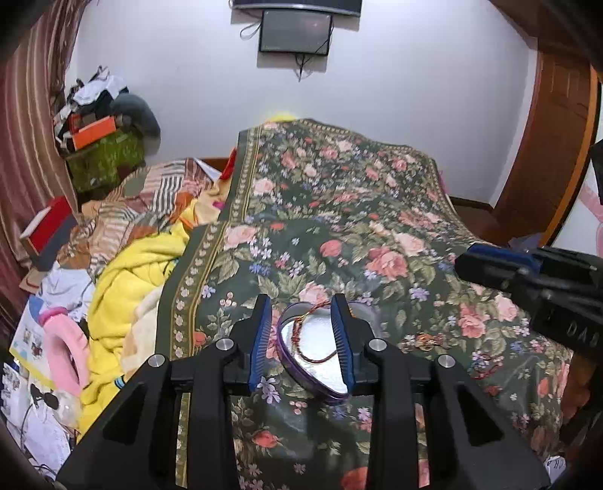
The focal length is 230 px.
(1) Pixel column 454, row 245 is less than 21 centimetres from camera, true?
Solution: No.
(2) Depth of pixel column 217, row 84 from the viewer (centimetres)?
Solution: Around 111.2 centimetres.
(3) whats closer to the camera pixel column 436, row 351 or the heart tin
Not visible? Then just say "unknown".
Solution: The heart tin.
